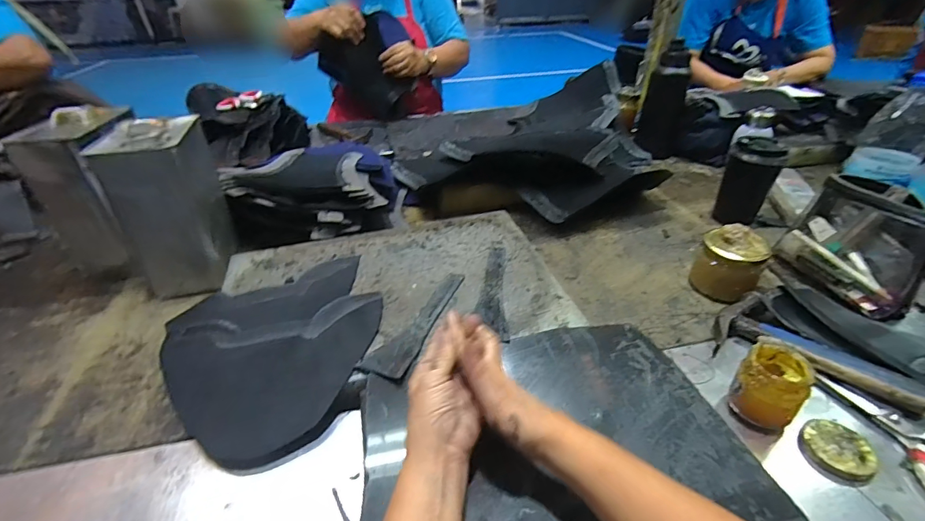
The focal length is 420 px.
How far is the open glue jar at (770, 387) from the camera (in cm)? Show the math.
Edge pixels: (790, 348), (749, 425)
Actual size ≈ 8.7 cm
Size in the image = √((790 - 749)² + (425 - 348)²) = 87 px
Depth = focal length × actual size / size in the image = 420 × 8.7 / 87 = 42.0 cm
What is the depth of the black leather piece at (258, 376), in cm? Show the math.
Edge pixels: (174, 411), (383, 306)
Actual size ≈ 28.5 cm
Size in the image = √((383 - 174)² + (411 - 306)²) = 234 px
Depth = focal length × actual size / size in the image = 420 × 28.5 / 234 = 51.2 cm
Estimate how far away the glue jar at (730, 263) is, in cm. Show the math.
Edge pixels: (747, 226), (709, 299)
Actual size ≈ 11.8 cm
Size in the image = √((747 - 709)² + (299 - 226)²) = 82 px
Depth = focal length × actual size / size in the image = 420 × 11.8 / 82 = 60.4 cm
